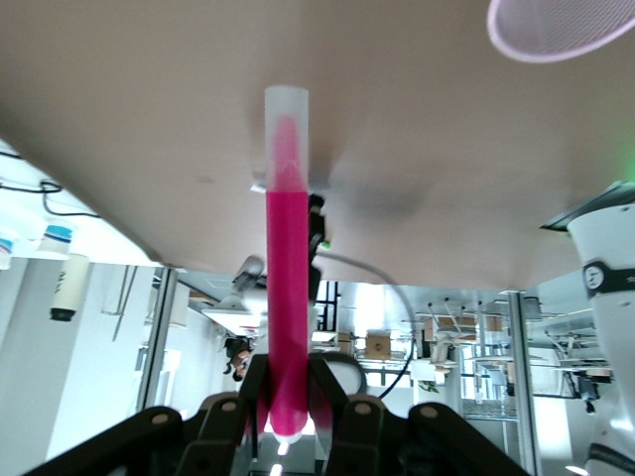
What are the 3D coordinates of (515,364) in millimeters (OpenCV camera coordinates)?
(637, 408, 1243)

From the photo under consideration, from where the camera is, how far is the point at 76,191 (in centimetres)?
72.5

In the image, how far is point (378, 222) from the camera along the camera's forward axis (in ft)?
2.556

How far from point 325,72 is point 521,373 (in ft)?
3.955

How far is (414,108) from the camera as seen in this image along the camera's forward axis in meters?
0.443

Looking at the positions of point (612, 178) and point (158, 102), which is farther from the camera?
point (612, 178)

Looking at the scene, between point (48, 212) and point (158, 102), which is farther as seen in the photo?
point (48, 212)

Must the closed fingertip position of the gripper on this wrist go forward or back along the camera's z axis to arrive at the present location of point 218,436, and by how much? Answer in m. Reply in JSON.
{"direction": "back", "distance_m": 0.063}

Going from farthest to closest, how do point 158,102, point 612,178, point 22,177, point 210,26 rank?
point 22,177, point 612,178, point 158,102, point 210,26

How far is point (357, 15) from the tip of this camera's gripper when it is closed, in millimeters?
310

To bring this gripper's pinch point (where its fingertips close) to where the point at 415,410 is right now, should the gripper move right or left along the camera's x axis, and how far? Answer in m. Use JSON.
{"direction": "right", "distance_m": 0.039}

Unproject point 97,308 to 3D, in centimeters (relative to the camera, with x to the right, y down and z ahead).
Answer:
(-143.8, 44.9, 246.6)

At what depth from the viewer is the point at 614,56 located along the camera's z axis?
1.172ft

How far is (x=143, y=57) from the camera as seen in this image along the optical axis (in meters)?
0.392

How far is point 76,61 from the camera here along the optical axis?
0.405 meters

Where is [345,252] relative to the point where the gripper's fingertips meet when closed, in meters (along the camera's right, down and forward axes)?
(0.076, -0.027, 0.817)

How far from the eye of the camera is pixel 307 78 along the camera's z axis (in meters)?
0.408

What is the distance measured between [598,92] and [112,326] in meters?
2.870

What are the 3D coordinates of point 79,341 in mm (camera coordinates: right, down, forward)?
(-1474, 627, 2336)

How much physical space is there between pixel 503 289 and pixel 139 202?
1.100m

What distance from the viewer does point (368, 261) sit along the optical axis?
1.036 metres

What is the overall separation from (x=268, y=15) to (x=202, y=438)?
34.7cm

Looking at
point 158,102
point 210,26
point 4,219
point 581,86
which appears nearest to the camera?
point 210,26

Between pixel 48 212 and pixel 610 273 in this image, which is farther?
pixel 48 212

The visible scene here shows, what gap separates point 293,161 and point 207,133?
16.43 inches

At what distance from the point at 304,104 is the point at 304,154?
0.018 meters

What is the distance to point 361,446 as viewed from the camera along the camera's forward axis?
9.3 centimetres
